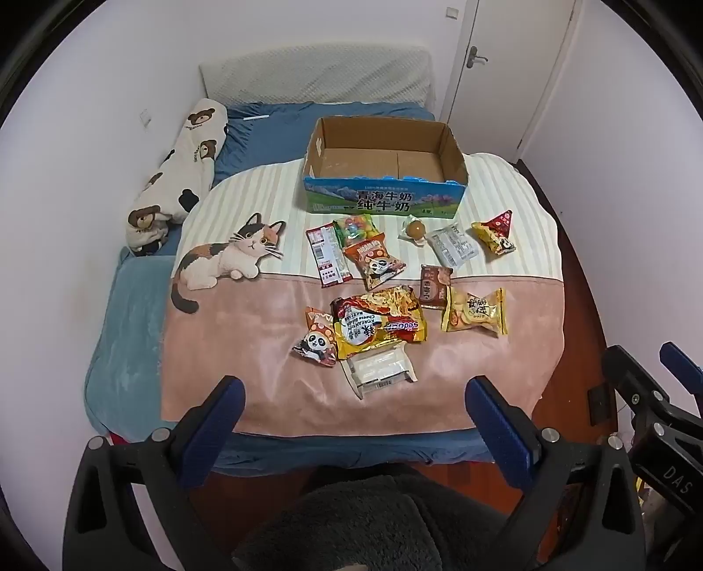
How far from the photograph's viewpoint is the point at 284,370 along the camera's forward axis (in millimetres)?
470

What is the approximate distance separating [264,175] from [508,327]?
2.282 feet

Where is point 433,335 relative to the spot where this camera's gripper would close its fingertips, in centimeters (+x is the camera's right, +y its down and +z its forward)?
(15.3, 3.8, 36.3)

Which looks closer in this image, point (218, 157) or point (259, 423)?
point (259, 423)

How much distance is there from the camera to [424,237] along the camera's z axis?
57.5 centimetres

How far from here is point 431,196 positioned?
1.743ft

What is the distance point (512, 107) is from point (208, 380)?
2613mm

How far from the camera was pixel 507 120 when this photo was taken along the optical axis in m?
1.670

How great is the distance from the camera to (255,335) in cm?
48.7

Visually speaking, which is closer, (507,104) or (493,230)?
(493,230)

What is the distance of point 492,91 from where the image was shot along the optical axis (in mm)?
1434

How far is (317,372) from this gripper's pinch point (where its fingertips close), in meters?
0.362

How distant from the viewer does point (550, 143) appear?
5.082 feet

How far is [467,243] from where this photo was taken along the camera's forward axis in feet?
1.754

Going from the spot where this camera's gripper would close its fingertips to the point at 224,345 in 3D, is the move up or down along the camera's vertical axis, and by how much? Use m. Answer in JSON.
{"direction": "down", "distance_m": 0.059}

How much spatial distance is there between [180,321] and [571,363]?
1.975 metres

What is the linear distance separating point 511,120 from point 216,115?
2296 mm

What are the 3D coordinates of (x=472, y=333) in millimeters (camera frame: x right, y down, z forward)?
(234, 70, 485)

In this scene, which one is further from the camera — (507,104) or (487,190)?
(507,104)

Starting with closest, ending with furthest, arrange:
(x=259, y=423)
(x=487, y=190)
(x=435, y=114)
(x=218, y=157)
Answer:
(x=259, y=423), (x=487, y=190), (x=218, y=157), (x=435, y=114)

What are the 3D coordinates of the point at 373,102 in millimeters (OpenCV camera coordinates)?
(148, -1393, 1556)

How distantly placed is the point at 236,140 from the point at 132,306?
1.127 meters

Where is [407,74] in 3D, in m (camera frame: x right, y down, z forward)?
(0.372, -1.518, 1.343)

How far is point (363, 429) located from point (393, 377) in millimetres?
122

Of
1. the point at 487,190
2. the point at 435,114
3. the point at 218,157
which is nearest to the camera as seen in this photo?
the point at 487,190

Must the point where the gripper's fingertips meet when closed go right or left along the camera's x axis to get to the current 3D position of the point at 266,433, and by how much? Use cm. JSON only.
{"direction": "left", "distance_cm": 16.2}

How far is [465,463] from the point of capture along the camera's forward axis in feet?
3.435
